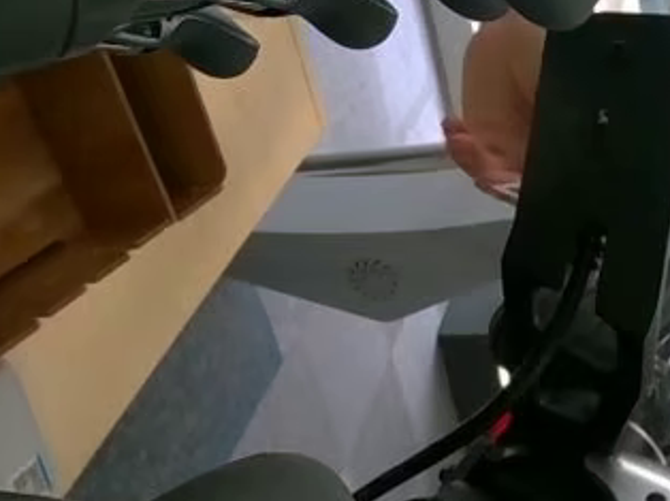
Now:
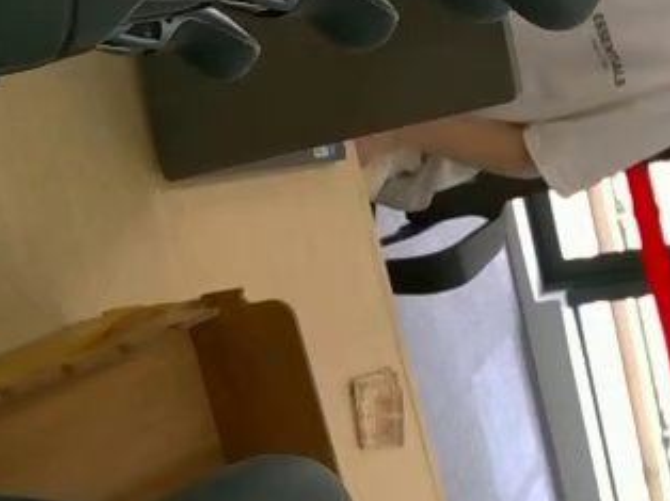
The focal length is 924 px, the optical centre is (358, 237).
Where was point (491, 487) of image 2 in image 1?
[382, 110]
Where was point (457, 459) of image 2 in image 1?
[346, 82]
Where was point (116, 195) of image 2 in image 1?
out of view
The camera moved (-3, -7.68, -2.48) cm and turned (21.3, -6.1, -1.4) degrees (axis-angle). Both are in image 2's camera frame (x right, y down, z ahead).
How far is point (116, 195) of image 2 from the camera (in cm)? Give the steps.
In image 1: out of view, so can't triangulate
Estimated depth: about 51.3 cm
